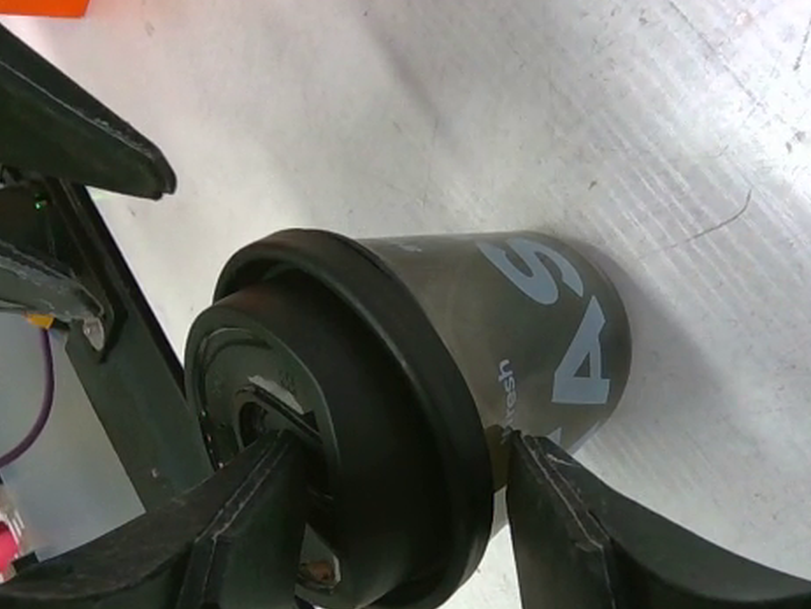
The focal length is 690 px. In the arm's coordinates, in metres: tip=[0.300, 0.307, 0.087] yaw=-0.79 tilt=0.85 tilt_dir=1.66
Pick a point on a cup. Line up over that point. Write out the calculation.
Cup: pixel (546, 339)
Where the gripper would land: (589, 322)
Error right in the image ≈ 0.017 m, after correcting for the viewing angle (in raw pixels, the point is left of the landing spot)
Error up in the image ≈ 0.014 m, after correcting for the viewing angle (in raw pixels, the point is below the landing spot)
Image right, in the arm's axes = (cos(yaw), sin(yaw)) = (cos(-0.79), sin(-0.79)) = (0.704, -0.710)
Image up, in the arm's axes = (-sin(yaw), cos(yaw)) = (0.710, 0.704)
Move = error right · image right + error up · image up = 0.017 · (0.704, -0.710) + 0.014 · (0.710, 0.704) = (0.022, -0.002) m
Goal = tip + move = (0.300, 0.307) + (0.022, -0.002) = (0.322, 0.305) m
Distance to move = √(0.022² + (-0.002)²) = 0.022 m
Lined up already (within 0.02 m)? 0.022 ≥ 0.02, so no
